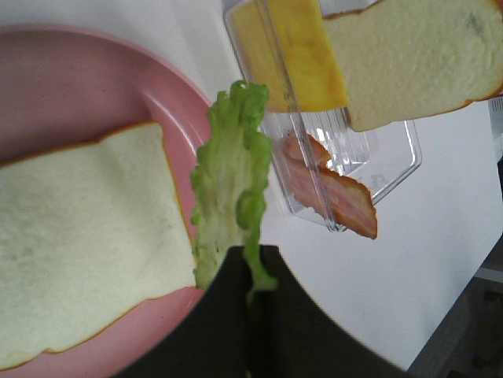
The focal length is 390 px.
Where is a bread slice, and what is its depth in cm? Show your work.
Location: (95, 243)
Edge pixels: (52, 152), (104, 327)
Apparent size = sqrt((104 - 52)**2 + (327 - 152)**2) = 183 px
Actual size ~ 9.6 cm
Distance = focal length * actual size / apparent size = 390 * 9.6 / 183 = 20.5 cm
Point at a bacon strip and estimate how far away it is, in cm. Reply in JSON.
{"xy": [350, 198], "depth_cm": 25.8}
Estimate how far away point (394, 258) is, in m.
0.426
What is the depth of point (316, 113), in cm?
34.4
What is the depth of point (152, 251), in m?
0.224
